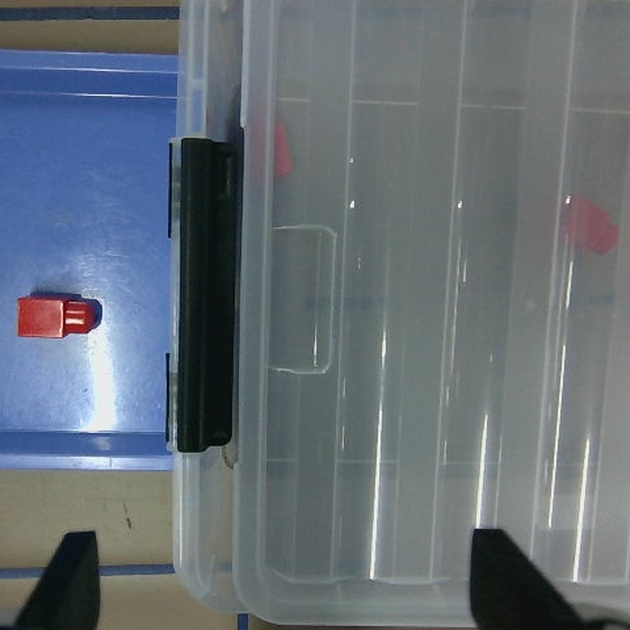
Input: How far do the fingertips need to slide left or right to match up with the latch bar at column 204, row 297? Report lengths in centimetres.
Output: 3.3cm left, approximately.
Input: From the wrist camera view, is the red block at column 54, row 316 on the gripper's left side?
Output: yes
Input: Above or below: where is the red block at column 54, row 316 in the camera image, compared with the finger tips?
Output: The red block at column 54, row 316 appears above the finger tips in the camera image.
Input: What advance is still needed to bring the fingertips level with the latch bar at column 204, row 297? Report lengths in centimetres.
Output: Still 19.1cm.
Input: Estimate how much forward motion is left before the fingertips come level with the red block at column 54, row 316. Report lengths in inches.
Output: About 13.0in, forward only.
